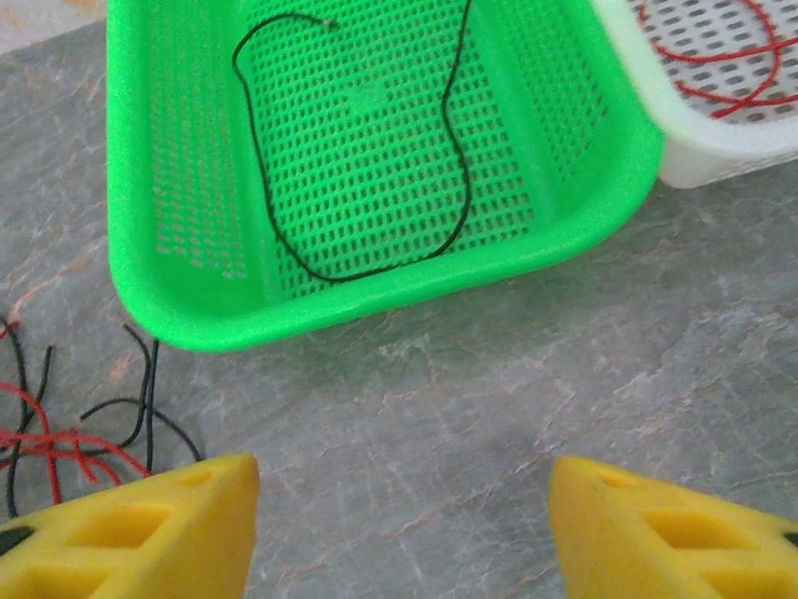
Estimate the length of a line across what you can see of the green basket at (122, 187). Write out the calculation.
True size ~ 26.5 cm
Edges: (107, 175), (655, 175)
Apparent size = 655 - 107 = 548 px
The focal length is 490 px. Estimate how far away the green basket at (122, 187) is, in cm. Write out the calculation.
Depth = focal length * true size / apparent size = 490 * 26.5 / 548 = 23.7 cm
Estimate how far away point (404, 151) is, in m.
0.333
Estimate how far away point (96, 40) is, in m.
0.444
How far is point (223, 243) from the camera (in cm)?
30.3
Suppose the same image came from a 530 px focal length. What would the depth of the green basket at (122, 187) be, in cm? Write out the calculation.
Depth = focal length * true size / apparent size = 530 * 26.5 / 548 = 25.6 cm
